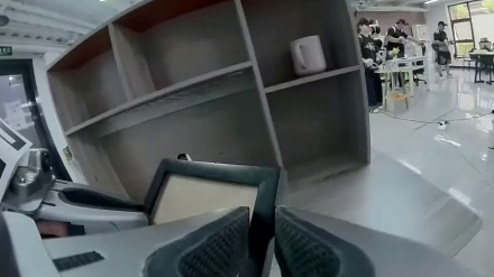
To grasp the white container, what opening width is needed? Round it.
=> 0.08 m
depth from camera for the white container
Round it.
=> 0.38 m
